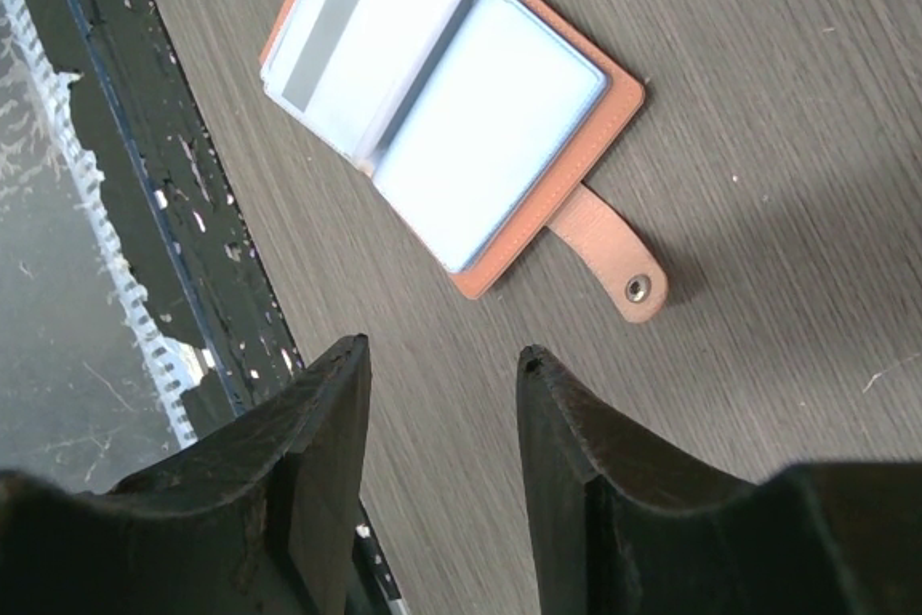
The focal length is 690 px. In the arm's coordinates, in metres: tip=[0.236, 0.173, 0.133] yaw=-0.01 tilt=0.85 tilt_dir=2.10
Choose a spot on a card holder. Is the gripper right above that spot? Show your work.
Card holder: at (479, 218)
Where the gripper would land: (607, 276)
Offset right in the image ≈ -0.050 m
Offset up in the image ≈ 0.018 m
Image right, in the arm's axes = (cos(yaw), sin(yaw)) = (cos(-0.01), sin(-0.01)) = (1.000, -0.010)
Image up, in the arm's axes = (-sin(yaw), cos(yaw)) = (0.010, 1.000)
Move = offset right × image right + offset up × image up = -0.050 × (1.000, -0.010) + 0.018 × (0.010, 1.000) = (-0.050, 0.018) m
New position = tip + move = (0.236, 0.173) + (-0.050, 0.018) = (0.186, 0.191) m
Length of the move = √((-0.050)² + 0.018²) = 0.053 m
Lined up (within 0.02 m)? 0.053 ≥ 0.02, so no
